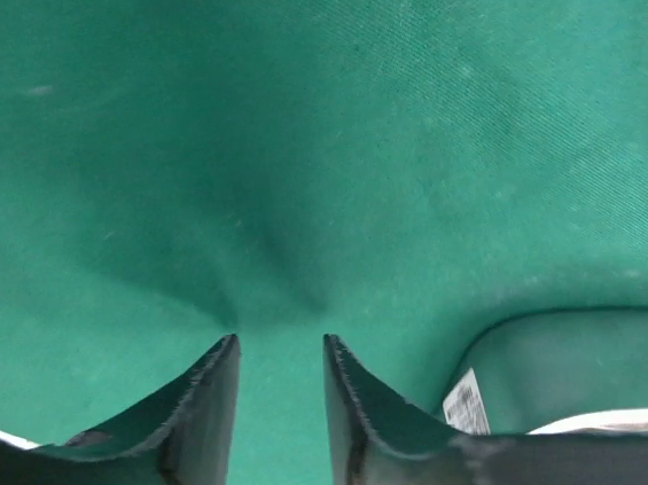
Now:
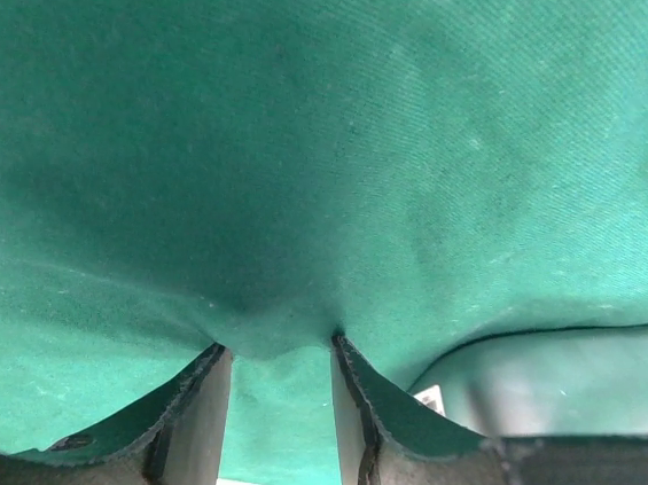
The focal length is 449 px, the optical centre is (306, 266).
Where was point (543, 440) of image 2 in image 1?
on the gripper
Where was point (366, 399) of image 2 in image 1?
on the gripper
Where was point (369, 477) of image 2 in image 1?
on the gripper
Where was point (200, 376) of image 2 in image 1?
on the gripper
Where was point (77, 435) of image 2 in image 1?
on the gripper
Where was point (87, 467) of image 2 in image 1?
on the gripper
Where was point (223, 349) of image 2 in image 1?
on the gripper
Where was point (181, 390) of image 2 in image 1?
on the gripper
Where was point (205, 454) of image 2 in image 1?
on the gripper
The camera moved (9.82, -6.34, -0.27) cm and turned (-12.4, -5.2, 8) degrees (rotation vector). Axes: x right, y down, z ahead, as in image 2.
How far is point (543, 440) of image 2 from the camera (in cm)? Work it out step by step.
In image 1: it moves with the camera, so can't triangulate
Depth by eye ≈ 3.4 cm
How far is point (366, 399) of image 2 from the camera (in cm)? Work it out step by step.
In image 1: it moves with the camera, so can't triangulate
Depth by eye ≈ 9.0 cm
